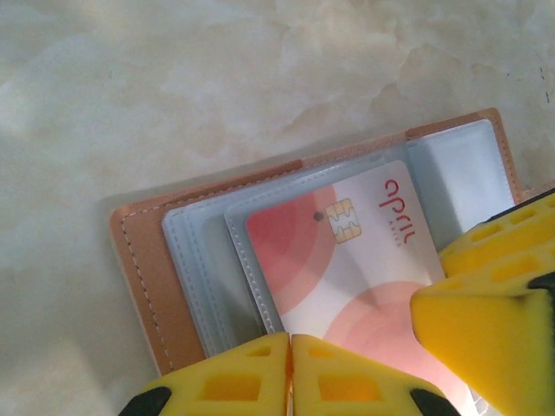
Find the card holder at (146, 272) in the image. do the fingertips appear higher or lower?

lower

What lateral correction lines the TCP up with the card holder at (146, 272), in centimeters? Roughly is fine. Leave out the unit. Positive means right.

-4

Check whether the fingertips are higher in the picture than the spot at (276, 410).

yes

